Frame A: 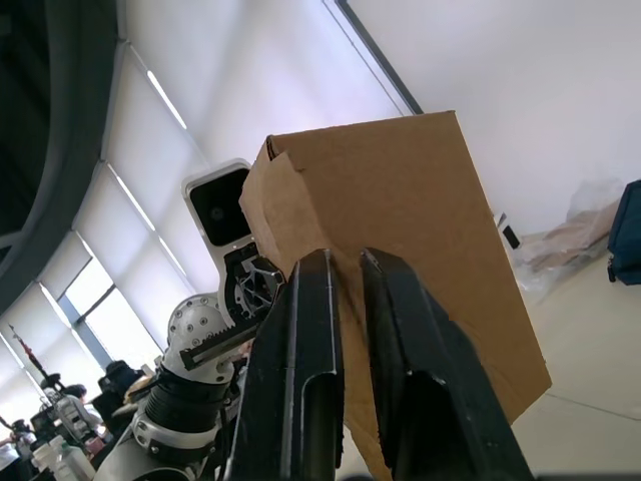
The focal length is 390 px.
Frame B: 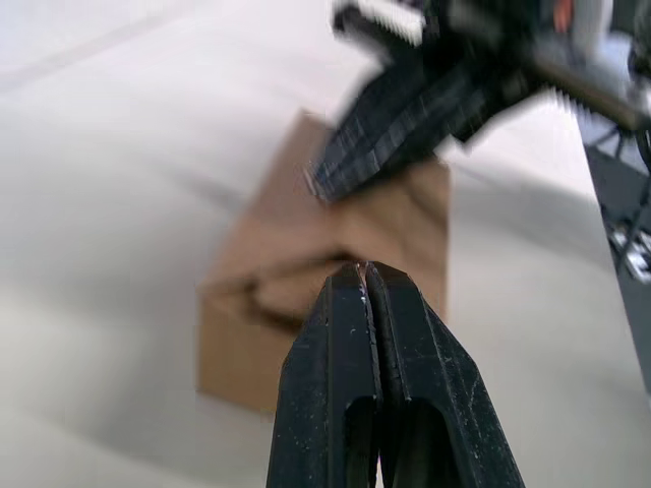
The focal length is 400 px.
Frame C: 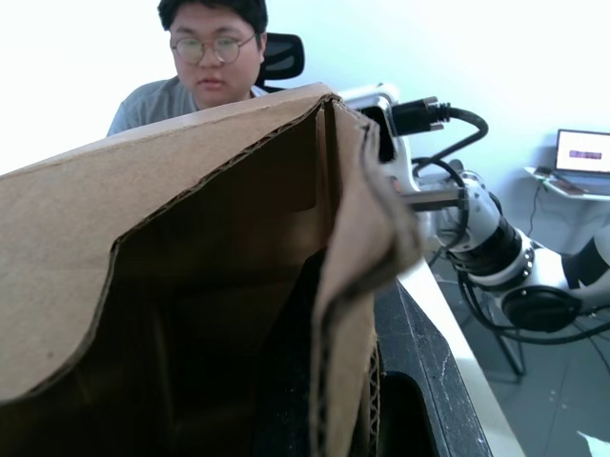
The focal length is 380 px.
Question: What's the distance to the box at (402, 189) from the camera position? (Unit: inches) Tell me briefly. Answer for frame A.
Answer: Somewhere near 4.7 inches.

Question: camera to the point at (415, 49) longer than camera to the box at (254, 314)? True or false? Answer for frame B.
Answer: True.

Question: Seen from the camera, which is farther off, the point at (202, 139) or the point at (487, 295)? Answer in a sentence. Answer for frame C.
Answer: The more distant is the point at (487, 295).

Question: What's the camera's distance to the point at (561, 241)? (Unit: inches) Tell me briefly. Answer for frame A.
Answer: 24.3 inches.

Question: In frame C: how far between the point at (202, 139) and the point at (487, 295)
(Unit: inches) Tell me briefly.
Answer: Around 15.7 inches.

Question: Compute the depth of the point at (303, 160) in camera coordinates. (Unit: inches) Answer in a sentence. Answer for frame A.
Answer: It's about 4.1 inches away.

